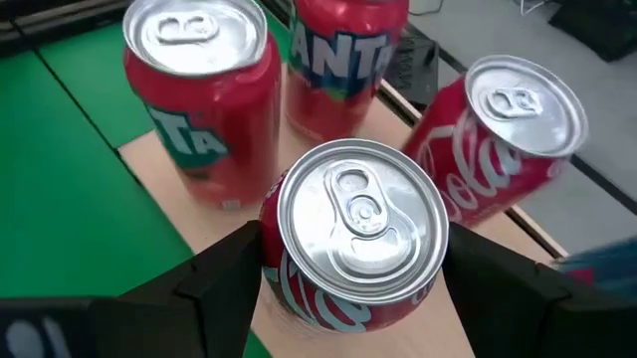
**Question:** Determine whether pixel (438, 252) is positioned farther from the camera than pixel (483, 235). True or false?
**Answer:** False

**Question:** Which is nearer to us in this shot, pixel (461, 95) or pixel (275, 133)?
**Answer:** Pixel (461, 95)

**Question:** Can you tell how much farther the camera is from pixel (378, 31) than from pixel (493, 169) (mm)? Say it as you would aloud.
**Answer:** Thirty-four millimetres

